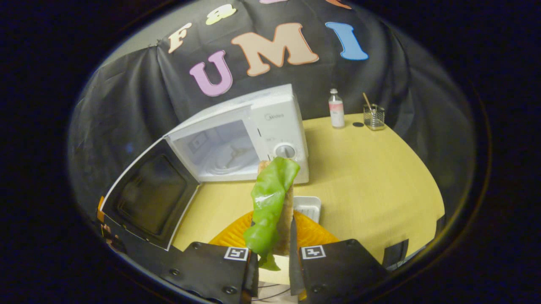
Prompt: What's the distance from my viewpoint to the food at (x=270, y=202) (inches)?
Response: I'd estimate 4.0 inches.

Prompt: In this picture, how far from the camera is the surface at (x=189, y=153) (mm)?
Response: Depth: 427 millimetres.

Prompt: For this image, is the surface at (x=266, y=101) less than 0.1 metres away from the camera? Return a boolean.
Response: False

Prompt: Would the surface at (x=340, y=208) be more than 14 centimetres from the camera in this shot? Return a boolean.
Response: True

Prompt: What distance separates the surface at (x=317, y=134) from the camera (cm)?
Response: The surface at (x=317, y=134) sits about 56.8 centimetres away.

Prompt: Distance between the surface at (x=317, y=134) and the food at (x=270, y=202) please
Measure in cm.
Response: 53.1 centimetres or so.

